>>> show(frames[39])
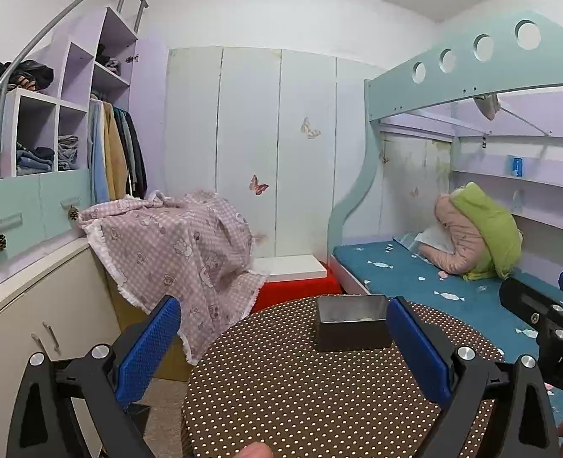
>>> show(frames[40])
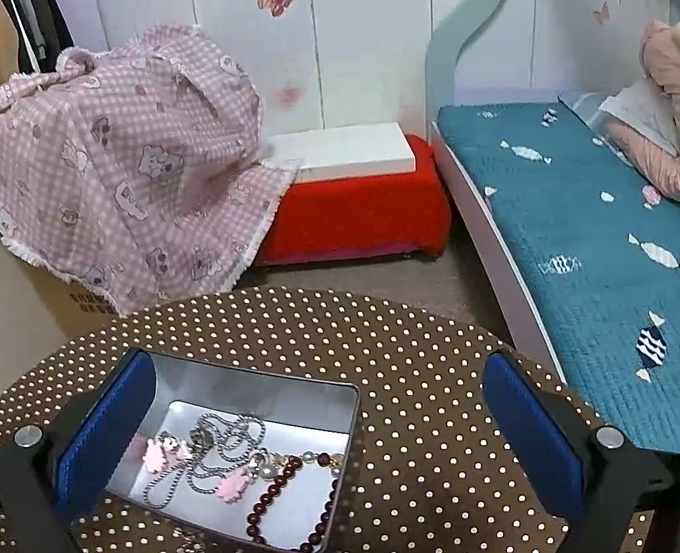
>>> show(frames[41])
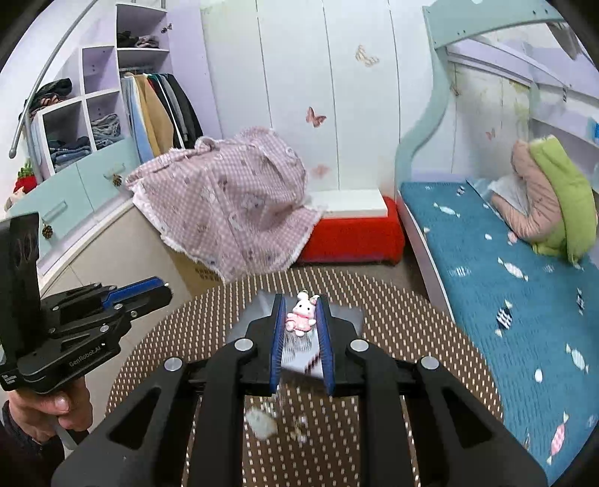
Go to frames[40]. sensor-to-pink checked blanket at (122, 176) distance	2.3 ft
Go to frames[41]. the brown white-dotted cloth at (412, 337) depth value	0.9 ft
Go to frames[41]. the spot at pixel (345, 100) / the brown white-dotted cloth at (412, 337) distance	4.3 ft
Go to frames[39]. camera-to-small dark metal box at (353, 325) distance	1.3 ft
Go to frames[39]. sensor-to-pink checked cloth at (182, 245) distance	3.0 ft
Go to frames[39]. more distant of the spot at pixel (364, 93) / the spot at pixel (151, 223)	The spot at pixel (364, 93)
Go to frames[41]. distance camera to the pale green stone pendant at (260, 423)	0.7 ft
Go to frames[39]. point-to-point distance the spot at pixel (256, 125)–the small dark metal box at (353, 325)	4.8 ft
